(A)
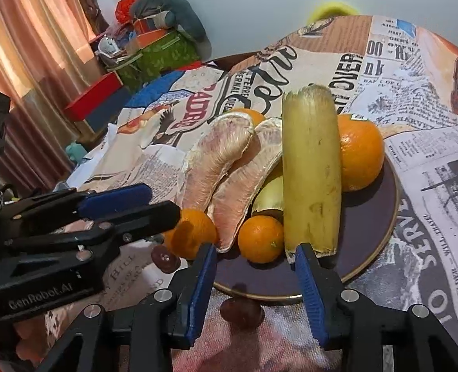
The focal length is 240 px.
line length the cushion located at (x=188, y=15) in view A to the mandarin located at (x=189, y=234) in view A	1638 millimeters
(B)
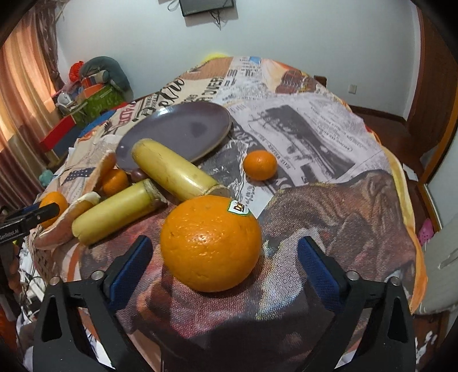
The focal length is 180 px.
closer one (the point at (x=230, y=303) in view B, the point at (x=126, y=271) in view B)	the point at (x=126, y=271) in view B
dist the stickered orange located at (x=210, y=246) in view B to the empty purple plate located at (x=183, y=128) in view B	238 millimeters
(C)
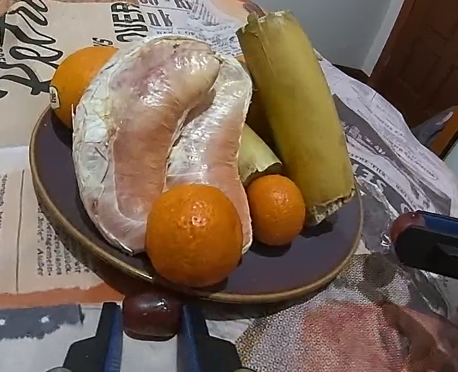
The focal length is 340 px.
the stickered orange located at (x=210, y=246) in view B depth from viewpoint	87 millimeters
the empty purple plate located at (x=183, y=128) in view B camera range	277 millimeters
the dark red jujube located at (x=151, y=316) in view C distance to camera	109 millimeters
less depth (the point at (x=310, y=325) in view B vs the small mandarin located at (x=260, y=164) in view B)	the point at (x=310, y=325) in view B
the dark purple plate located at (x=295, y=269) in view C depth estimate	149 millimeters
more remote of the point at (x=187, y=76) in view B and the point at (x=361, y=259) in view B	the point at (x=187, y=76) in view B
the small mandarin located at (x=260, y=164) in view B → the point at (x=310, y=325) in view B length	143 millimeters
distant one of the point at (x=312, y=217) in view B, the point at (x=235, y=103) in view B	the point at (x=235, y=103) in view B
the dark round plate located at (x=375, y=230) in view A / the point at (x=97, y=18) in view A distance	2269 millimeters
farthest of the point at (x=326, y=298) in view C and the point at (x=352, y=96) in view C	the point at (x=352, y=96) in view C
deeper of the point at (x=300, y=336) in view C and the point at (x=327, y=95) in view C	the point at (x=327, y=95) in view C
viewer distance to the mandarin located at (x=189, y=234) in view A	163 millimeters
